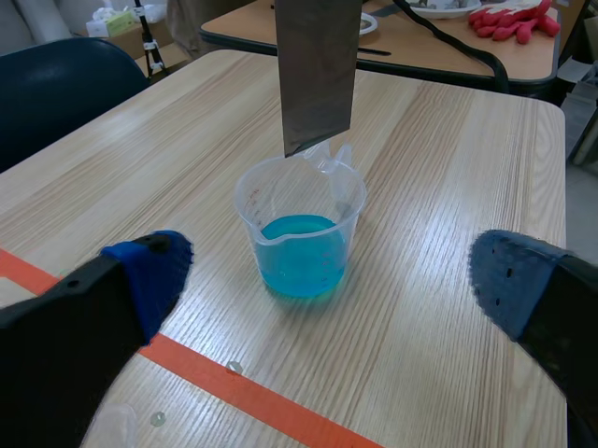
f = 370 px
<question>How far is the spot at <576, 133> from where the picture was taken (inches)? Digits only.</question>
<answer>66.0</answer>
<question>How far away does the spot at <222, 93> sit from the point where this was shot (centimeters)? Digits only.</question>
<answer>57.8</answer>
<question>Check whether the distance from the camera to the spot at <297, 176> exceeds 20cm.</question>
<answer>Yes.</answer>
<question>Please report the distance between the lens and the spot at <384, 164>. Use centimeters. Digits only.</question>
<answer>42.6</answer>
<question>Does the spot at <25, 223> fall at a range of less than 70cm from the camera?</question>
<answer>Yes.</answer>
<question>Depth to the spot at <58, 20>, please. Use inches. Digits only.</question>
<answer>82.3</answer>
